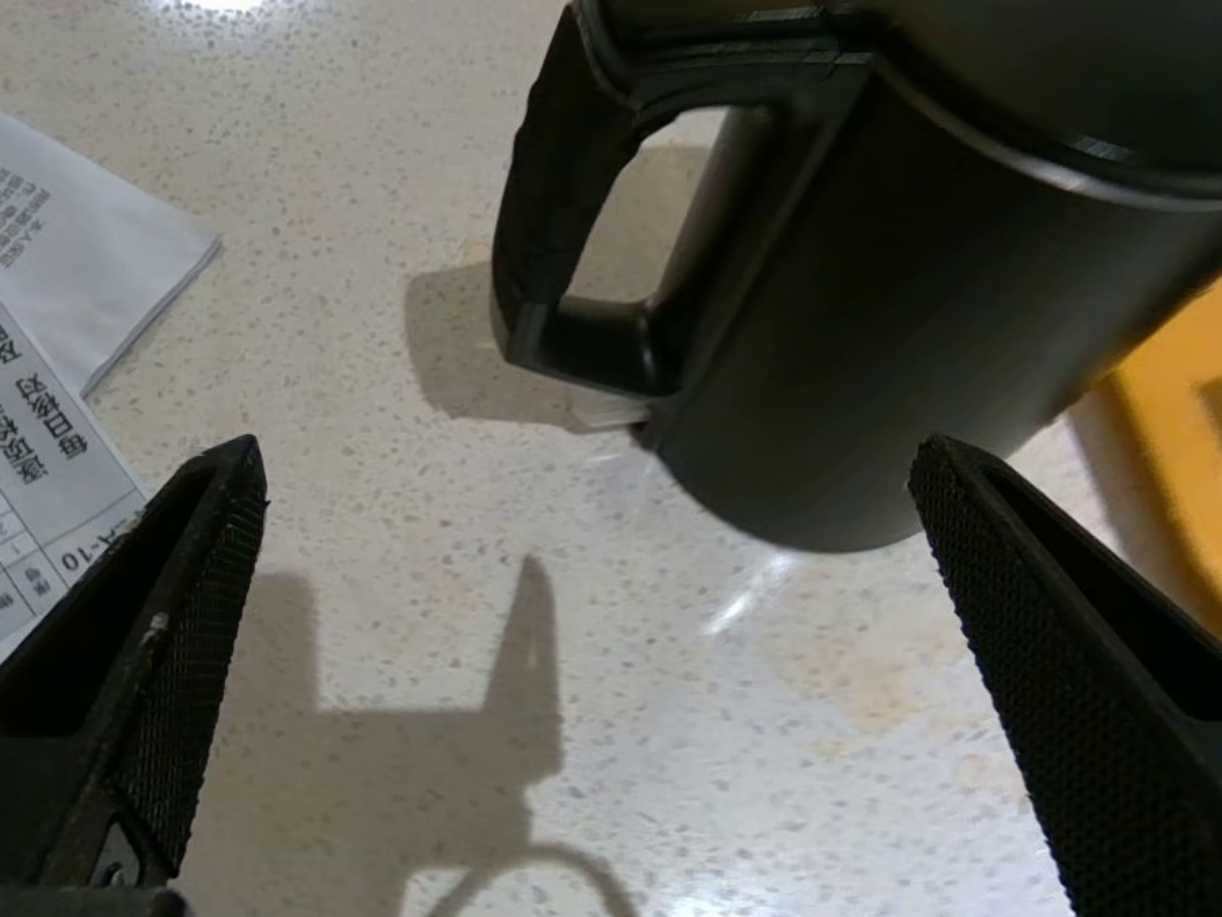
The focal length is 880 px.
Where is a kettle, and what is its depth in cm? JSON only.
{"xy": [1004, 164], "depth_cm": 15.2}
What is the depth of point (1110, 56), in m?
0.15
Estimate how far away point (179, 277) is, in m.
0.34
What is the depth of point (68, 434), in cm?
31.0
